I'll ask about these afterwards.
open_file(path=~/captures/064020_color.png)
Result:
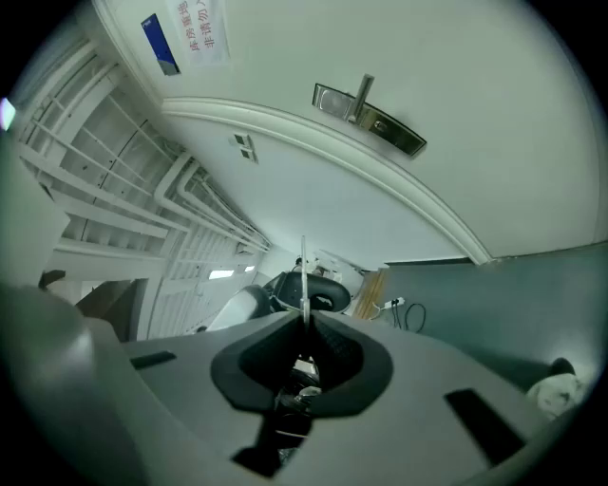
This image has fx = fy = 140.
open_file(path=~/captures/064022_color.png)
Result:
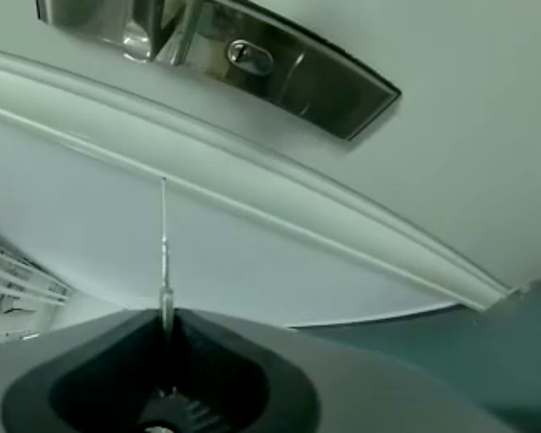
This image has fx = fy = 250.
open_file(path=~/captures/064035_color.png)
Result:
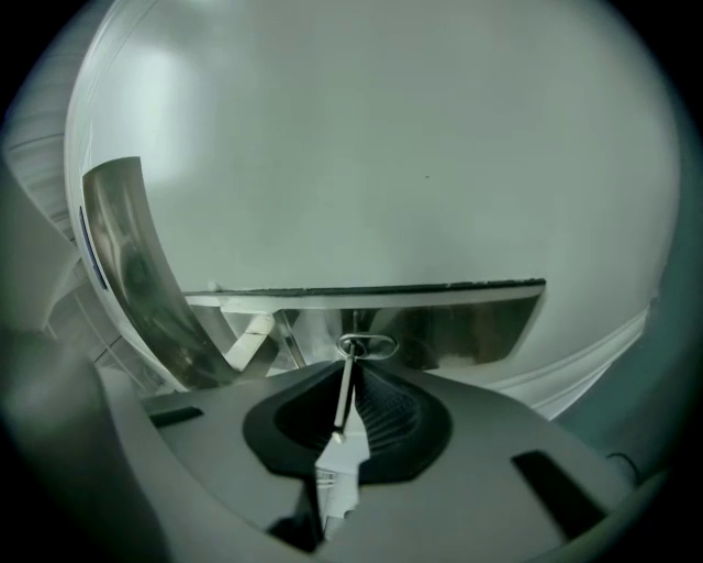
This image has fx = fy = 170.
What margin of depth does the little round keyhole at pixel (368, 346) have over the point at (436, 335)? 2.2cm.
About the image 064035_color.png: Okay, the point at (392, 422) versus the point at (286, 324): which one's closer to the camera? The point at (392, 422).
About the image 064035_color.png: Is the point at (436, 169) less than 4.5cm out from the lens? No.
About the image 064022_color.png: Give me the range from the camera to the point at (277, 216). 36.3cm.
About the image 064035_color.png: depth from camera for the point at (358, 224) 8.4cm.
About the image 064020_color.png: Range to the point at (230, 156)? 80.5cm.
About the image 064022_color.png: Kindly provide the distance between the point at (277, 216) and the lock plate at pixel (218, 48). 23.7cm.
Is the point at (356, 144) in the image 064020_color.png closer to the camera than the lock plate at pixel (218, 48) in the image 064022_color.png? No.
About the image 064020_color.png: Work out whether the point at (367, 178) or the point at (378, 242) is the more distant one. The point at (378, 242).
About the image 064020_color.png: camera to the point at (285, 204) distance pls 122.1cm.
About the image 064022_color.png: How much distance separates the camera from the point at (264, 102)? 22.7cm.
